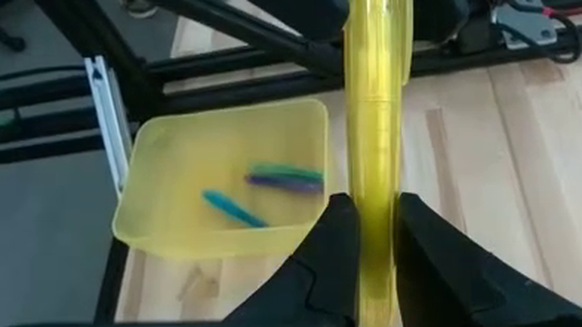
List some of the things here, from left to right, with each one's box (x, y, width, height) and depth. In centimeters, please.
1. yellow plastic container: [113, 99, 217, 160], 46.7 cm
2. blue pen: [203, 189, 65, 39], 47.0 cm
3. purple pen: [246, 175, 77, 19], 46.6 cm
4. green pen: [250, 163, 73, 19], 48.1 cm

